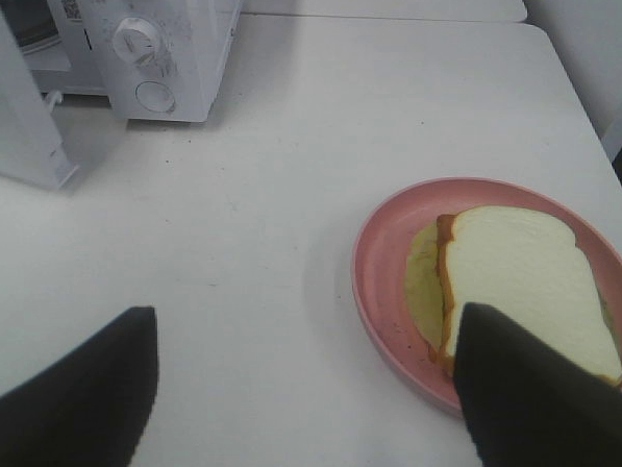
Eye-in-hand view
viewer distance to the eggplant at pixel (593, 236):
not in the image
